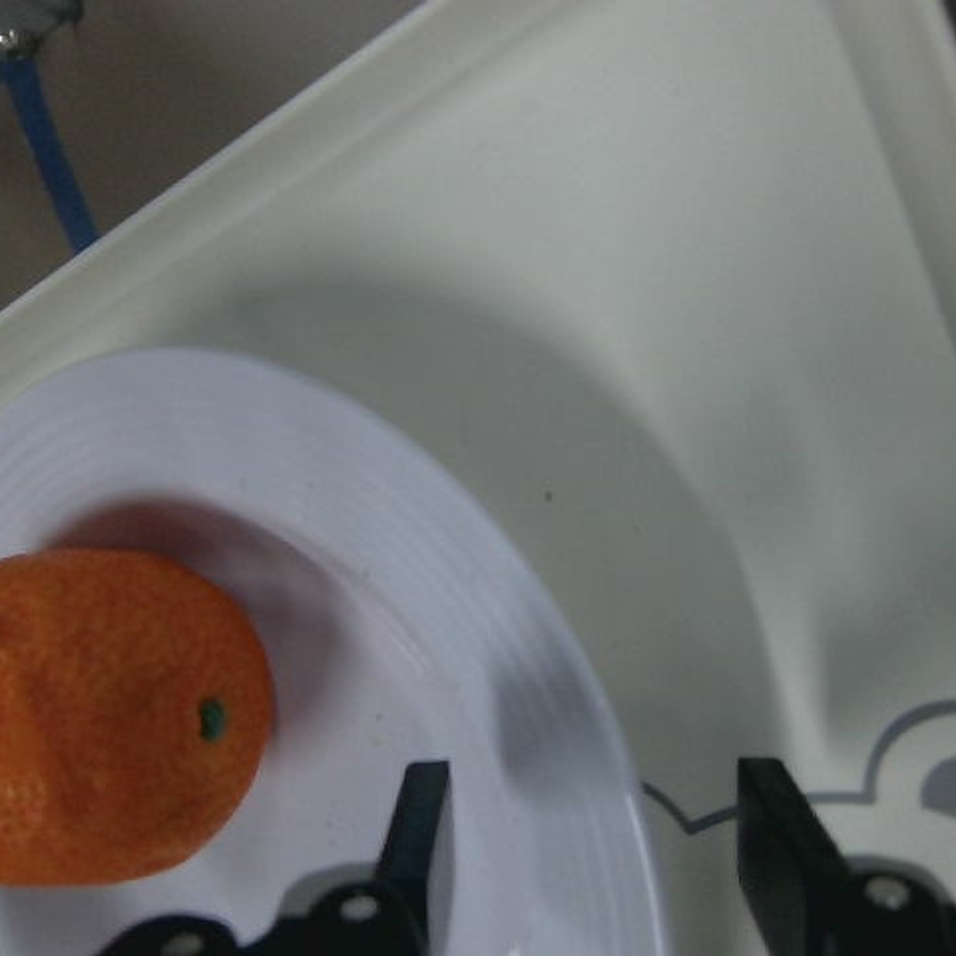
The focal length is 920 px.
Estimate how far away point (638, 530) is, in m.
0.181
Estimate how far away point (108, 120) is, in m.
0.241
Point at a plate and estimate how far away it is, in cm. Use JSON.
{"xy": [421, 646], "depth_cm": 20.0}
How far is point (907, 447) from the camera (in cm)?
15.7
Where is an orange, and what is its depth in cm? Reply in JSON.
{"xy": [78, 698], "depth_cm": 17.6}
